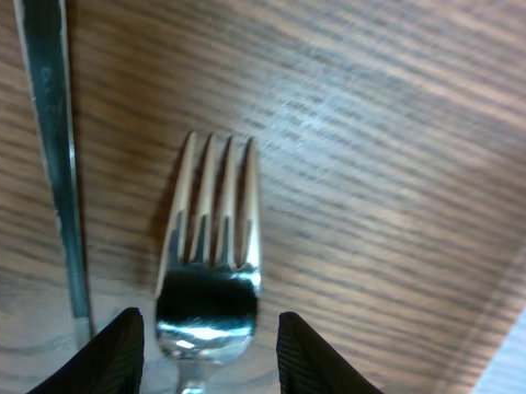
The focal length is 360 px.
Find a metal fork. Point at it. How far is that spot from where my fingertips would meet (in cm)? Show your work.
Where the fingertips would meet: pixel (209, 324), depth ≈ 9.5 cm
Metal fork: pixel (207, 293), depth ≈ 9.8 cm
Forward = object depth - fingertip depth = 9.8 - 9.5 = 0.3 cm
Right of the fingertips ≈ 0.0 cm
Down from the fingertips ≈ -0.7 cm
Total distance = √(forward² + right² + down²) = √(0.3² + 0.0² + (-0.7)²) = 0.8 cm
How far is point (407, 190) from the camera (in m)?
0.106
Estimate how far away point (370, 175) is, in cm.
10.4
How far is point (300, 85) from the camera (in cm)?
9.8
